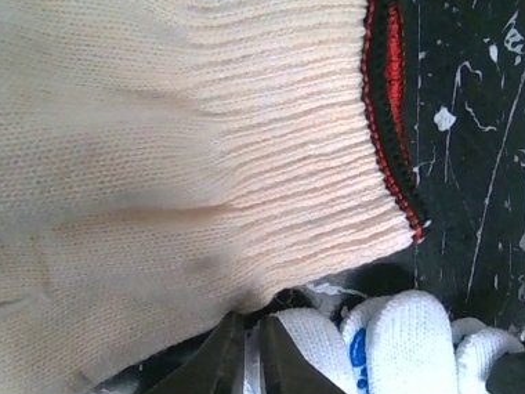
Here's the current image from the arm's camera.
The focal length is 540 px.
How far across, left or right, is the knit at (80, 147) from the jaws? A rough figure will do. The TCP must translate sideways to align with the knit at (80, 147), by 4 cm to the left.
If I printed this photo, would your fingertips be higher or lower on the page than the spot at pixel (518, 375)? In the photo, the fingertips appear higher than the spot at pixel (518, 375).
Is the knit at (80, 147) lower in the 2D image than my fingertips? No.
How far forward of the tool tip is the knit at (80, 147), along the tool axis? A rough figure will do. The gripper's remaining advance to be level with the knit at (80, 147) is 1 cm.
